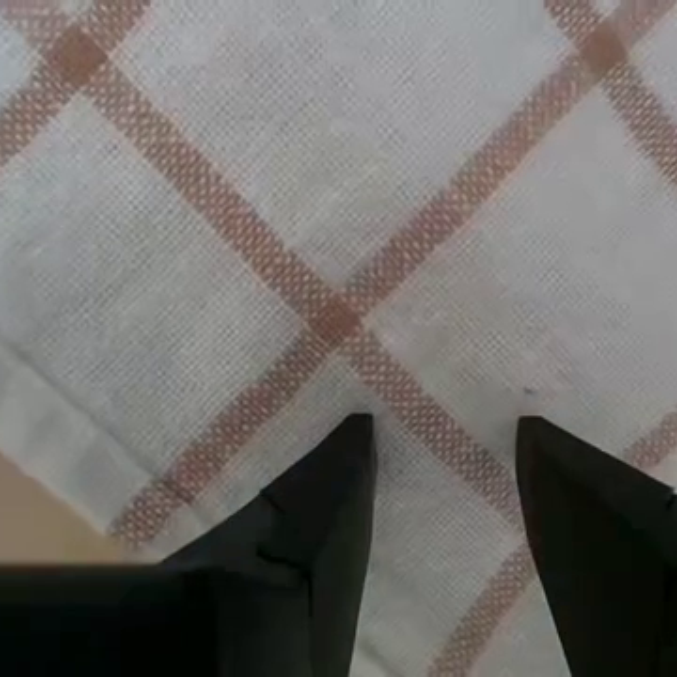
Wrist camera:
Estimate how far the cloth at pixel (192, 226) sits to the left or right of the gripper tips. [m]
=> left 0.043 metres
